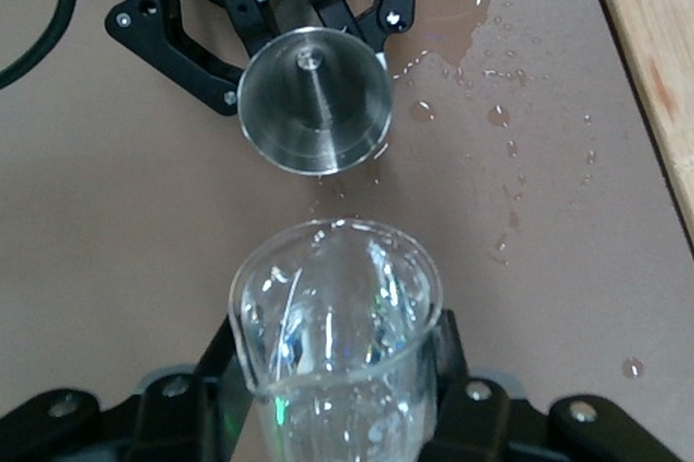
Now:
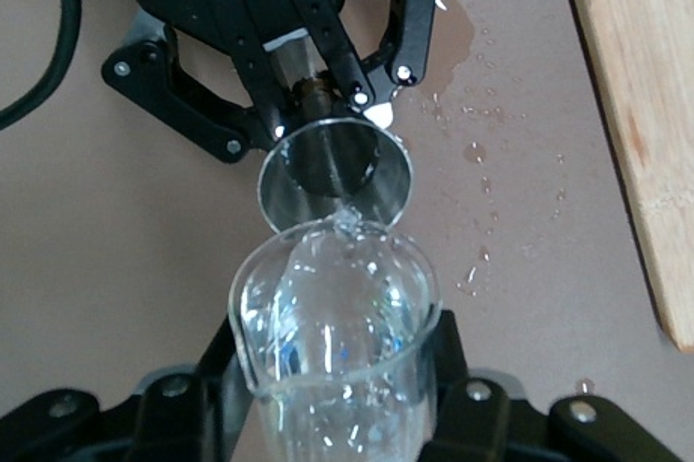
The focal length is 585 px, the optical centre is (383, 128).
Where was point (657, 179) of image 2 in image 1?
[689, 135]
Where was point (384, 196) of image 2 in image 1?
[374, 113]
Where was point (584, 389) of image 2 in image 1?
[634, 370]
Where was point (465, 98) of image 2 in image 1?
[486, 61]
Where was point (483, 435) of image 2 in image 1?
on the gripper
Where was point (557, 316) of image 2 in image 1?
[597, 288]
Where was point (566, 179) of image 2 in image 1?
[596, 142]
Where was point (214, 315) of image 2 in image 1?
hidden
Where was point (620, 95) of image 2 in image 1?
[642, 47]
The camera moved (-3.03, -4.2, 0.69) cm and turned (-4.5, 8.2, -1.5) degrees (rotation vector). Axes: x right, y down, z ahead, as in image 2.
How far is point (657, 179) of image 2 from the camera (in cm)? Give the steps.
Same point in image 1: (689, 135)
Lens distortion: small
Without the rotation = (689, 135) rotated by (4.5, -8.2, 1.5) degrees = (590, 96)
Parallax in y = 96 − 179 = -83 px
Pixels from centre = 96 − 128 = -32 px
Depth = (focal length × move down − pixels from centre × move ahead) / parallax = (585 × (-4.2) − (-32) × 0.69) / (-83) = (-2457 − (-22.08)) / (-83) = -2434.92 / (-83) = 29.3 cm
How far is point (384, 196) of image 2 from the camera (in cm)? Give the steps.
Same point in image 1: (374, 113)
Lens distortion: small
Without the rotation = (374, 113) rotated by (4.5, -8.2, 1.5) degrees = (290, 65)
Parallax in y = 65 − 196 = -131 px
Pixels from centre = 65 − 128 = -63 px
Depth = (focal length × move down − pixels from centre × move ahead) / parallax = (585 × (-4.2) − (-63) × 0.69) / (-131) = (-2457 − (-43.47)) / (-131) = -2413.53 / (-131) = 18.4 cm
